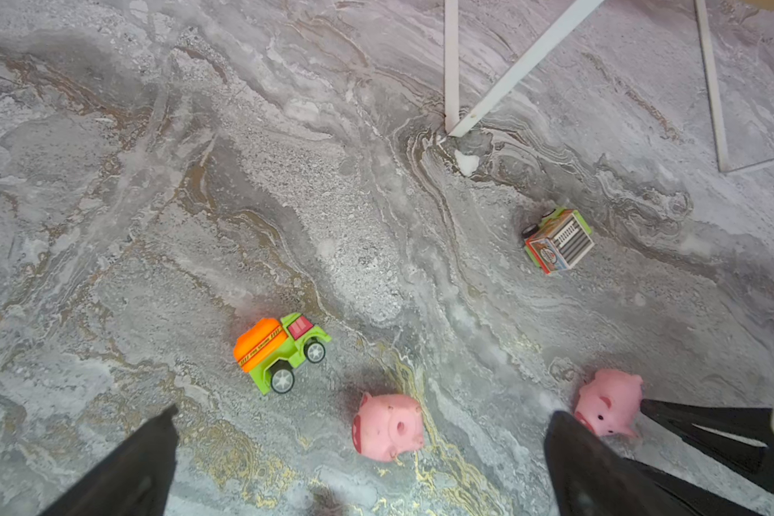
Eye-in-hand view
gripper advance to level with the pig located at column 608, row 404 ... 12.0 centimeters
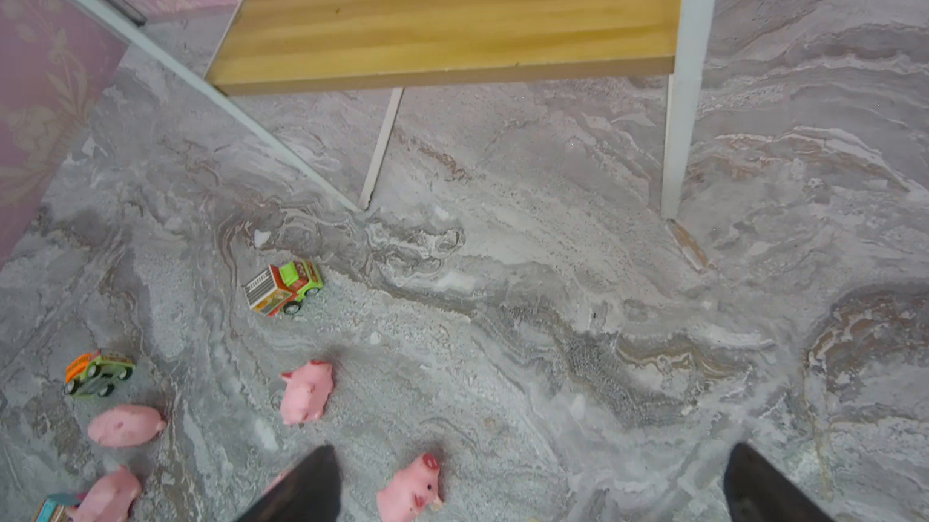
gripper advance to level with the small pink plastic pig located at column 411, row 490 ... 10.9 centimeters
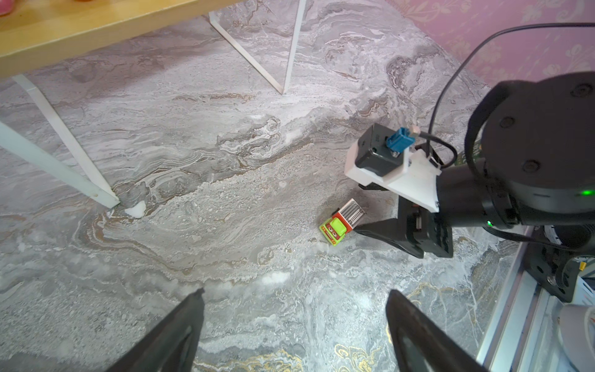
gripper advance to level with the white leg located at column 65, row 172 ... 9.7 centimeters
